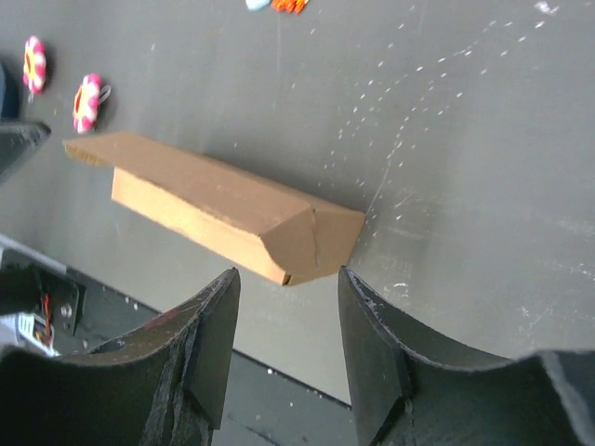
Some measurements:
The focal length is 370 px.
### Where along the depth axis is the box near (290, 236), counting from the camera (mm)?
196 mm from the camera.

